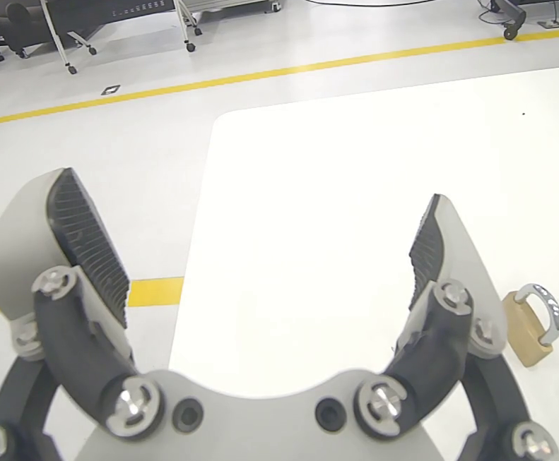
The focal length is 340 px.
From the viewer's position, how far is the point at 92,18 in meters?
2.461

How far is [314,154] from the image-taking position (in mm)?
418

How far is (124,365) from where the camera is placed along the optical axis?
7.3 cm

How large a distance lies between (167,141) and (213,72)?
29.94 inches

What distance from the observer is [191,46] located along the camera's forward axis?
241.1cm

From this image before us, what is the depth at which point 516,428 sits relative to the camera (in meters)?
0.073

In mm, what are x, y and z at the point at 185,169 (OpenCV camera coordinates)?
(-439, -285, 1545)

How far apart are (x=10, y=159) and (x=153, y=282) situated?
1.429 metres

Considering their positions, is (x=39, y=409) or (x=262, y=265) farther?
(x=262, y=265)

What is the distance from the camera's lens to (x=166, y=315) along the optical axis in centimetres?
110.5

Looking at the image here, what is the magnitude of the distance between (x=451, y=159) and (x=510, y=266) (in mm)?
139

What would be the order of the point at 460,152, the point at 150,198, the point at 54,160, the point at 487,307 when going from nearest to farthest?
the point at 487,307, the point at 460,152, the point at 150,198, the point at 54,160

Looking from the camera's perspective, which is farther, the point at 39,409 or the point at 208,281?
the point at 208,281

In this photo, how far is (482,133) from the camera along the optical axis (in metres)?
0.398

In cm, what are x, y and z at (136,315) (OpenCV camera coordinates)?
(-46.5, 27.4, 111.7)

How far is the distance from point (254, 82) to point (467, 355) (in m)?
2.105

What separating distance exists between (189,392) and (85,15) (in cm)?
332.8

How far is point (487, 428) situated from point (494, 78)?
21.24 inches

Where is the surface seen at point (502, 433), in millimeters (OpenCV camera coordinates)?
(46, 42, 74)

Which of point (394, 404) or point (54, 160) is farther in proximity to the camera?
point (54, 160)

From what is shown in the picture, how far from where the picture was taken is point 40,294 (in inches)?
3.08

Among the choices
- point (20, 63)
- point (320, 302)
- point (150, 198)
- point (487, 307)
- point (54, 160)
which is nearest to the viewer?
point (487, 307)

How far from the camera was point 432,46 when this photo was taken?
75.70 inches
